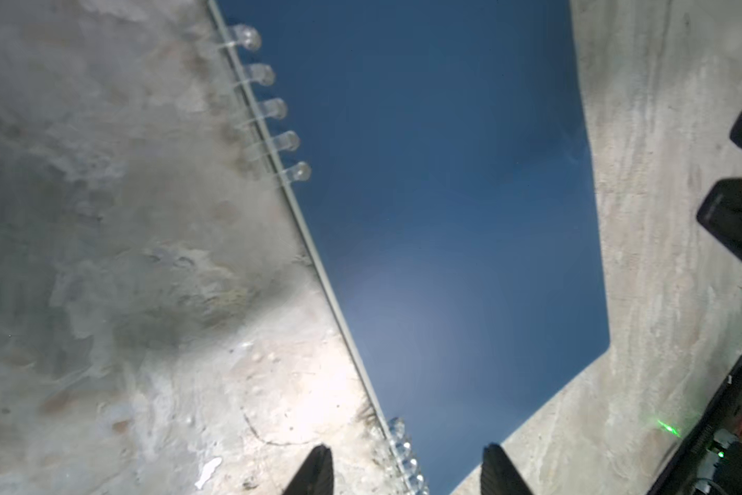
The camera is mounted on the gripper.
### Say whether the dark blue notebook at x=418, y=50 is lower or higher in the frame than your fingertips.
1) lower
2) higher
2

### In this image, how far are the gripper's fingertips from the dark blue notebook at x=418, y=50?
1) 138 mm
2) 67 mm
1

